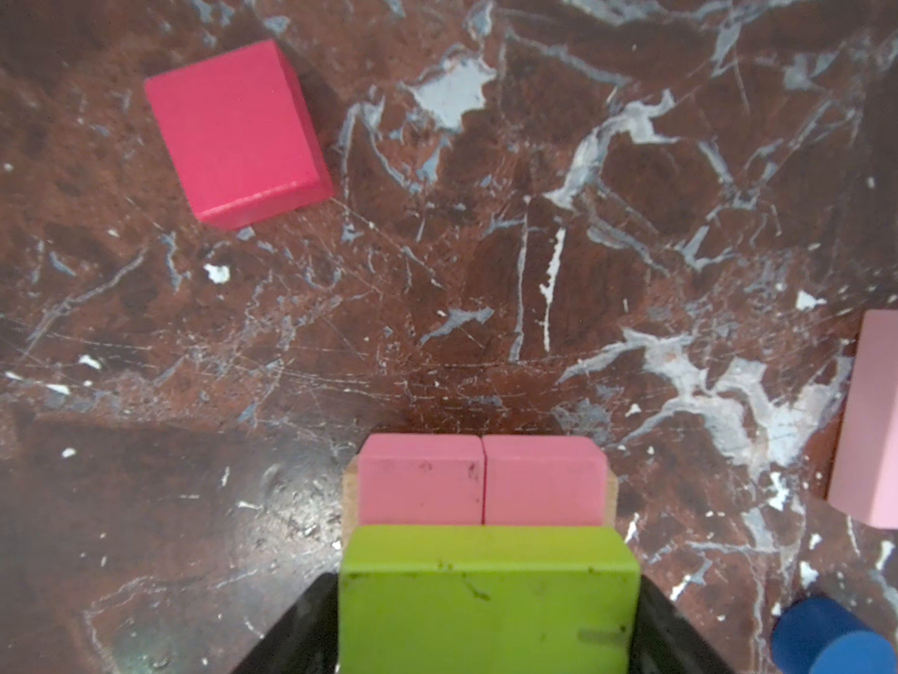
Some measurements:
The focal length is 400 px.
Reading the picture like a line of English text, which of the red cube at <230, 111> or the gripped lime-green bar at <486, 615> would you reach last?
the gripped lime-green bar
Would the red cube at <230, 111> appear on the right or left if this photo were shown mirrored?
right
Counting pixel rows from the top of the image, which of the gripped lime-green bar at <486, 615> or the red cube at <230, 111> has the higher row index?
the gripped lime-green bar
